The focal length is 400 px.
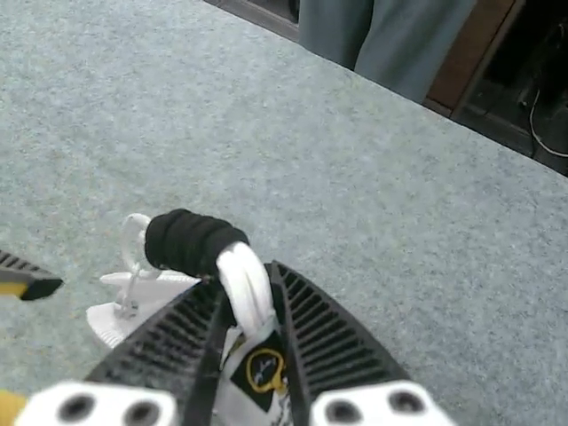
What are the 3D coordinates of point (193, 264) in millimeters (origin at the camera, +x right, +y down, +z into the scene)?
(-26, 17, 123)

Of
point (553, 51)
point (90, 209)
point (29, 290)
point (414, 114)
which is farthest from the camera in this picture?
point (553, 51)

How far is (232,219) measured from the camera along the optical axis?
1.273ft

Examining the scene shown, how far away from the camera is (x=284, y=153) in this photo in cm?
43.4

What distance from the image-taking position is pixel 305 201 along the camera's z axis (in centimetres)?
40.3

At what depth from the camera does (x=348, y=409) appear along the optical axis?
77 mm

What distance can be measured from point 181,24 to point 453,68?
884 mm

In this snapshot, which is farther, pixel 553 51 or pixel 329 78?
pixel 553 51

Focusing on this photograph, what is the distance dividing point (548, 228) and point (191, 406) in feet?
1.396

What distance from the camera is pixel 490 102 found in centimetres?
139.1

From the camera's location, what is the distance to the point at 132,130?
1.449 ft

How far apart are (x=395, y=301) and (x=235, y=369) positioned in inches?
10.46

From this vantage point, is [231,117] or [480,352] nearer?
[480,352]

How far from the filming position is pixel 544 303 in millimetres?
358

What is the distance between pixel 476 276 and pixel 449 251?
3.1 cm

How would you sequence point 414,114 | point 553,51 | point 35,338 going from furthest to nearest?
point 553,51
point 414,114
point 35,338

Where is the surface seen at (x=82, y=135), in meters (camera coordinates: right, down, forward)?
(-0.212, -0.077, 0.437)

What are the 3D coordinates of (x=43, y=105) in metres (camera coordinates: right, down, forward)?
(-0.267, -0.115, 0.458)

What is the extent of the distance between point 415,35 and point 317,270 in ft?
1.932

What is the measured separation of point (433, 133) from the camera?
18.01 inches

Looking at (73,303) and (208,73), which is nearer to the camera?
(73,303)

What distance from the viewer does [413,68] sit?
0.812 metres

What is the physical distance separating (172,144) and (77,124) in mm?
109
